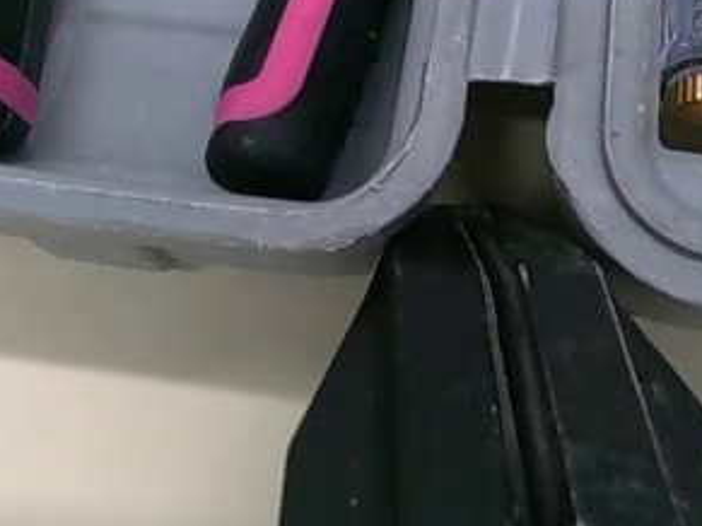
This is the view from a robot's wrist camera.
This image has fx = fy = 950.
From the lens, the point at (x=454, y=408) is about 6.6cm away.
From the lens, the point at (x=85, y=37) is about 10.4cm away.
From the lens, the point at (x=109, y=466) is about 10.0cm away.
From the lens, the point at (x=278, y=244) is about 8.0cm away.
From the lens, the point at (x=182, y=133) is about 9.9cm away.
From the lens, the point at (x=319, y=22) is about 8.7cm away.
